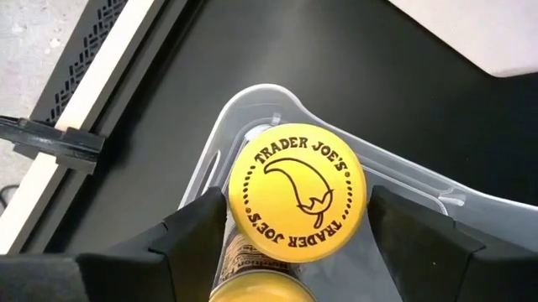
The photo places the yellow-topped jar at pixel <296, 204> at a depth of 9.3 centimetres.
